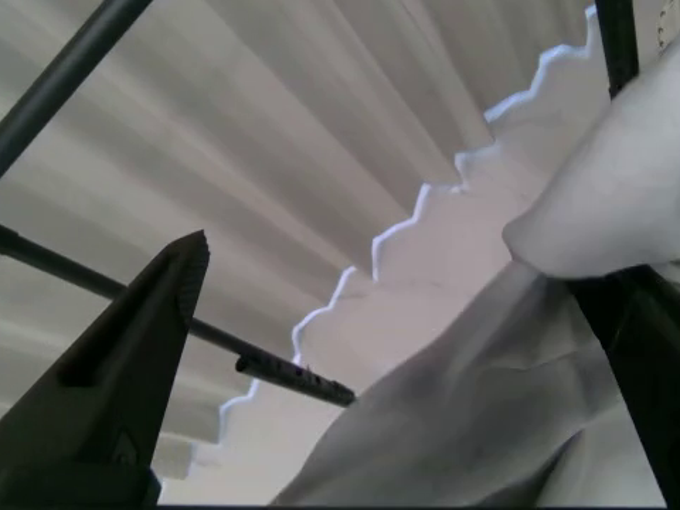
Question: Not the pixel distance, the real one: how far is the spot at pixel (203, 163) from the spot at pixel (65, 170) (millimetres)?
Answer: I'd say 288 millimetres.

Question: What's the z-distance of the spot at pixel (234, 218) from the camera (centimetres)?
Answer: The camera is 124.3 centimetres from the spot at pixel (234, 218).

